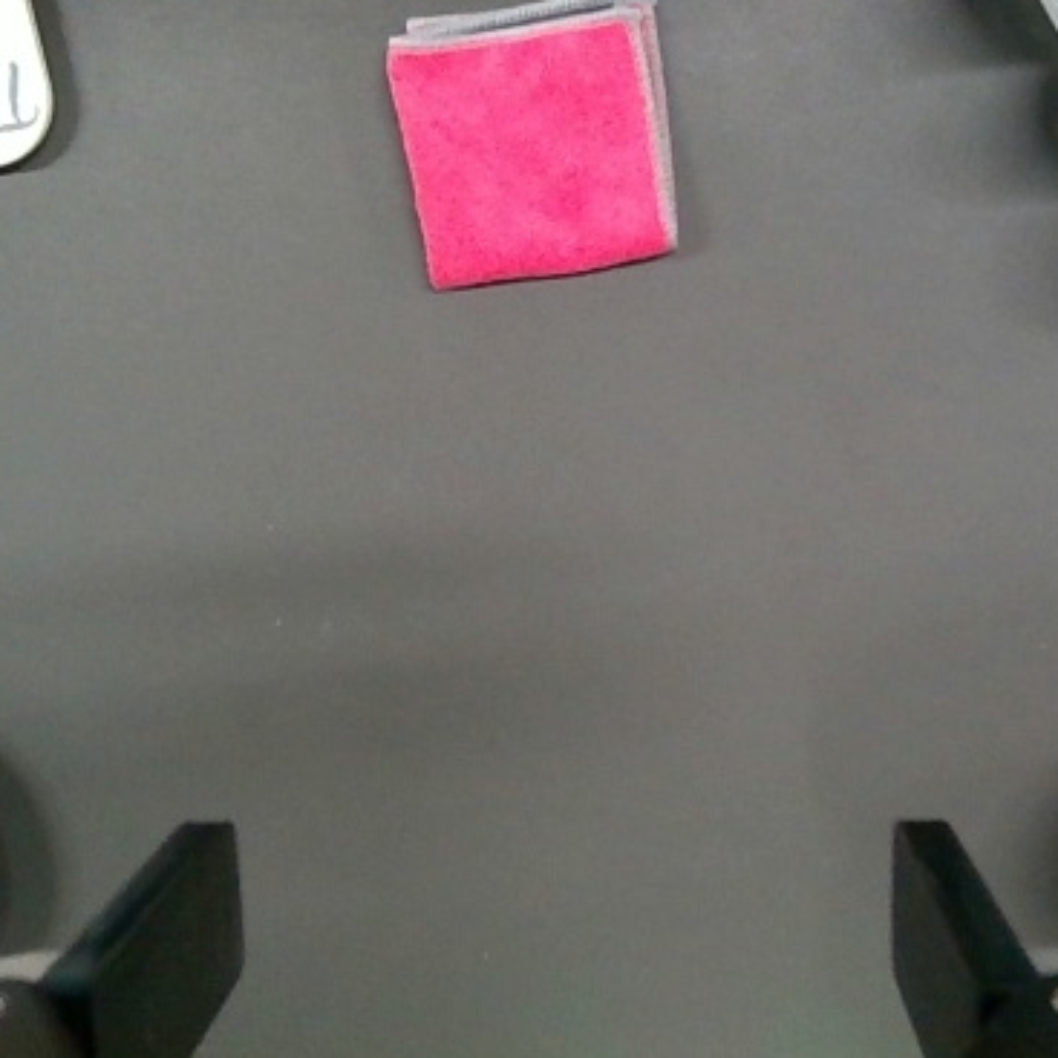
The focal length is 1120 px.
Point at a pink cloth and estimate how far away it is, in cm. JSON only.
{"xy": [531, 105], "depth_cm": 51.4}
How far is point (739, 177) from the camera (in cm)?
53.8
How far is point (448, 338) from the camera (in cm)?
55.8
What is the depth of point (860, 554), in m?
0.58
